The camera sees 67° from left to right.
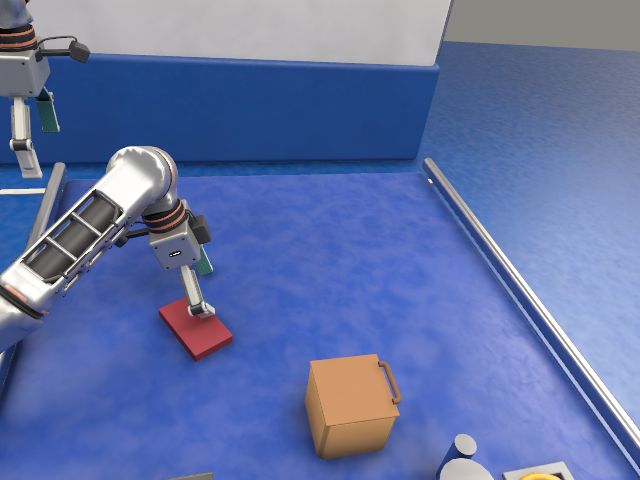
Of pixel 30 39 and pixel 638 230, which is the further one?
pixel 638 230

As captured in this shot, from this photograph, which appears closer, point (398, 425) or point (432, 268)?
point (398, 425)

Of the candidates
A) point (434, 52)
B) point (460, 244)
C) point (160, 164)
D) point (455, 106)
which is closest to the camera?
point (160, 164)

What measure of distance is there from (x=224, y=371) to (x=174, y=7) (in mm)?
2056

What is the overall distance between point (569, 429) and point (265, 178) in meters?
0.82

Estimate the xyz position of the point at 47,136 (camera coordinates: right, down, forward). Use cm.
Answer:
(-139.8, -53.1, 250.0)

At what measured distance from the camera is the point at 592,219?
112.09 inches

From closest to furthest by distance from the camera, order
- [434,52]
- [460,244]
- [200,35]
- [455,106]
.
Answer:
[460,244]
[200,35]
[434,52]
[455,106]

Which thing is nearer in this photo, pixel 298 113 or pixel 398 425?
pixel 398 425

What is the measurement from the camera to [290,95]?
8.704 feet

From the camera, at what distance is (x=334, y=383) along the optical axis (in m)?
0.66

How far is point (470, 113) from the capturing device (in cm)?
386.8

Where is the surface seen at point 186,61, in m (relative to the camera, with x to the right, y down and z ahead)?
(-0.663, -0.887, 2.422)

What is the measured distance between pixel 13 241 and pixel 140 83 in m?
0.95

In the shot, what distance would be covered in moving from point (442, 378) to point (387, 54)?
223.2cm

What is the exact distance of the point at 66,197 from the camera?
1.05 metres

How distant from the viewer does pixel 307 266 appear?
3.185 feet

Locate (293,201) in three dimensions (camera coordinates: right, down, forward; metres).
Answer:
(-0.062, -0.090, 1.141)

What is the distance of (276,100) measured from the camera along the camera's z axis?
8.705 ft

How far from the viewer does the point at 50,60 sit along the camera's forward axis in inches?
89.72

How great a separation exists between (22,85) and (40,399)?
0.45 metres

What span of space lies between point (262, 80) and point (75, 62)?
2.930 ft

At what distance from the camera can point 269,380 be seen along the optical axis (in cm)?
75.6
